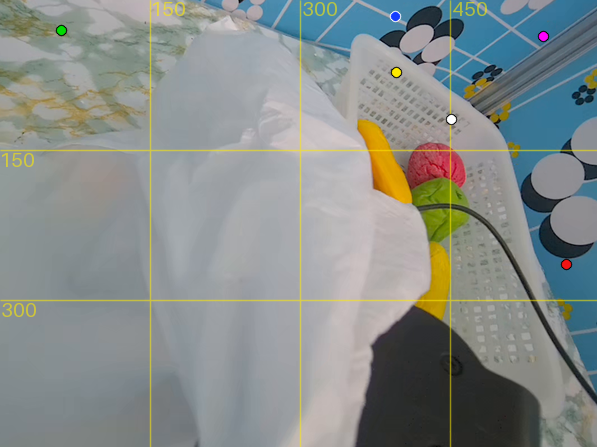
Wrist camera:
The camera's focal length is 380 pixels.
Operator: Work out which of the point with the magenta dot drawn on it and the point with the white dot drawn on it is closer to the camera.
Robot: The point with the white dot drawn on it.
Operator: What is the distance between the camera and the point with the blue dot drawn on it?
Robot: Close to 615mm.
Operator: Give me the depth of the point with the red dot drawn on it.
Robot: Around 741mm.
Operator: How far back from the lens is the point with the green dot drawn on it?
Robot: Close to 333mm.
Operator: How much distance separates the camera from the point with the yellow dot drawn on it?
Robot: Depth: 495mm.
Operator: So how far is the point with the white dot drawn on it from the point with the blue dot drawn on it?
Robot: Just about 196mm.
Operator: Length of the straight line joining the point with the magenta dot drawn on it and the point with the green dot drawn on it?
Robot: About 782mm.
